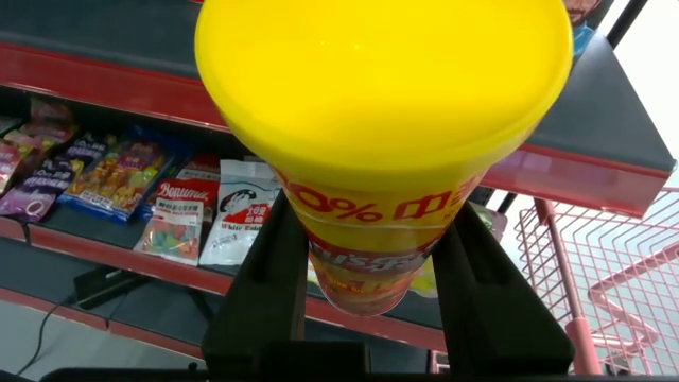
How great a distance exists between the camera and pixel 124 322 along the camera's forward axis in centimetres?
96.1

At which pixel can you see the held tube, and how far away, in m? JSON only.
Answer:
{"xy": [383, 117], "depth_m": 0.054}

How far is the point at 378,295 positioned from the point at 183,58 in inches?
11.82

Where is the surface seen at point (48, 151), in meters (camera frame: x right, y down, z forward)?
(-0.641, -0.080, 0.781)

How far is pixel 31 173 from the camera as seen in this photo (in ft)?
2.486

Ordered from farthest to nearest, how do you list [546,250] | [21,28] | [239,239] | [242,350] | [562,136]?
[239,239] > [546,250] > [21,28] > [562,136] > [242,350]

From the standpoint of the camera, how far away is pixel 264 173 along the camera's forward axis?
0.719 meters

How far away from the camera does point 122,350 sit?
3.231 ft

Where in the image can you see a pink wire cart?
[626, 287]

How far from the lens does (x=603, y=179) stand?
0.885 feet

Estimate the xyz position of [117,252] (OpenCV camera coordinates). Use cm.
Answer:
(-41.3, 12.1, 65.8)

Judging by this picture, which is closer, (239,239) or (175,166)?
(239,239)

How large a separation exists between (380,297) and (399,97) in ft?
0.287

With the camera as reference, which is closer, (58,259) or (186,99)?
(186,99)

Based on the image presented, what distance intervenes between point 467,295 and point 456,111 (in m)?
0.048

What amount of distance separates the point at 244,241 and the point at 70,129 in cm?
55.1

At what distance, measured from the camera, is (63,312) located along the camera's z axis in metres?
0.985

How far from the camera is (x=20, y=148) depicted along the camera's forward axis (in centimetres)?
76.3

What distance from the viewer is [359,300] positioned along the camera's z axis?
129 millimetres
